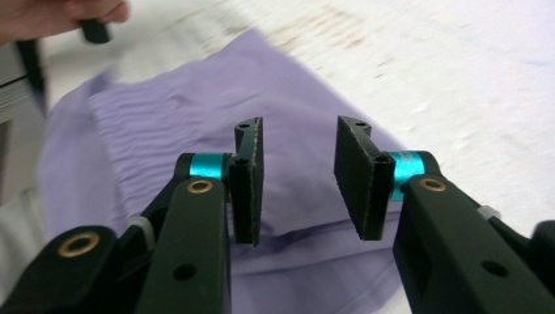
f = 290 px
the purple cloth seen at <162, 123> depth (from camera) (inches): 7.1
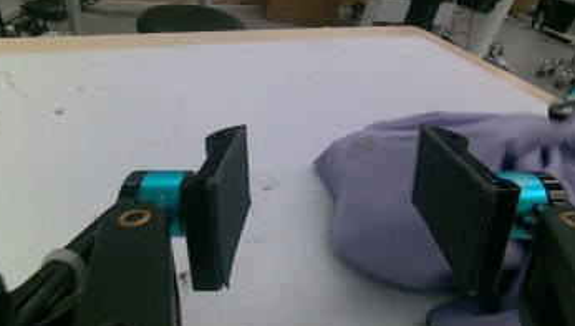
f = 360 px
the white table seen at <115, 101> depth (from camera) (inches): 10.4
